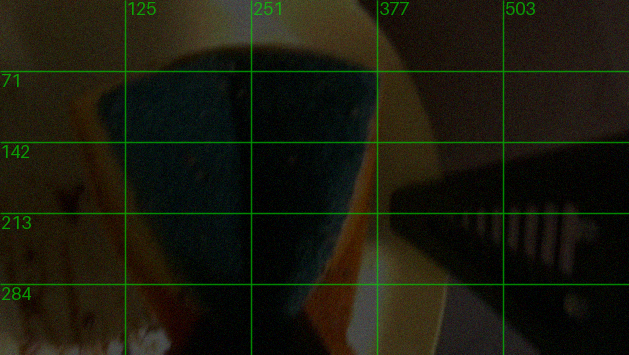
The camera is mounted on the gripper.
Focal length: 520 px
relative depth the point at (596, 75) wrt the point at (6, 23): 432 mm.
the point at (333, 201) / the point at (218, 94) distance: 23 mm.
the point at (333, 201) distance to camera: 76 mm.
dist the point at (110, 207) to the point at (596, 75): 560 mm.
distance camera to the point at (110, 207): 85 mm.
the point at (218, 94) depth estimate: 75 mm.
